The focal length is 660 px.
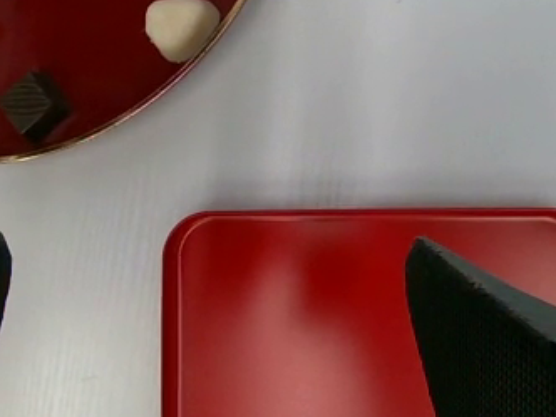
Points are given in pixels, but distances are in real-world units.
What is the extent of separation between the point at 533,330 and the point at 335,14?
0.226 m

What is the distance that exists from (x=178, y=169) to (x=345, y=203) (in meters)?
0.079

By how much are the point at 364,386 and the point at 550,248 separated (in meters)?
0.096

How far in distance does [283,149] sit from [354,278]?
0.065 m

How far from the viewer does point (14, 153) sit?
0.300 m

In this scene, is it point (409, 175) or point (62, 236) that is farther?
point (62, 236)

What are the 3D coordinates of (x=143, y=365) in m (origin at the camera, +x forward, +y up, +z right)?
(0.307, -0.074, -0.064)

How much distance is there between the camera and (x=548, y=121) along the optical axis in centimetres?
28.5

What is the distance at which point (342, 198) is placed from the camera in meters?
0.296

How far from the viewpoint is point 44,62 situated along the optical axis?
0.314m

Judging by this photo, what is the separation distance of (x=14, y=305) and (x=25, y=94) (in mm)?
105

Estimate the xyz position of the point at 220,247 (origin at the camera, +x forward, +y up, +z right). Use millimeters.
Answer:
(301, -17, -27)

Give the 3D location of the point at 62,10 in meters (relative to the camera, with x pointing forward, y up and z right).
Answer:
(0.314, 0.099, -0.107)

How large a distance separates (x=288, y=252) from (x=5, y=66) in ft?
0.559

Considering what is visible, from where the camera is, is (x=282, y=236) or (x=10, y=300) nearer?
(x=282, y=236)

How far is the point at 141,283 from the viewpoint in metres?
0.308

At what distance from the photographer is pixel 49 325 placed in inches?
12.40

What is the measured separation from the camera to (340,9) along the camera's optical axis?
0.977ft

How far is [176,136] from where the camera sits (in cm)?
30.8

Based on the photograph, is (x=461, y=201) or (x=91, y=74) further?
(x=91, y=74)

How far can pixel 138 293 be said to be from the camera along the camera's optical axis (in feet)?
1.013
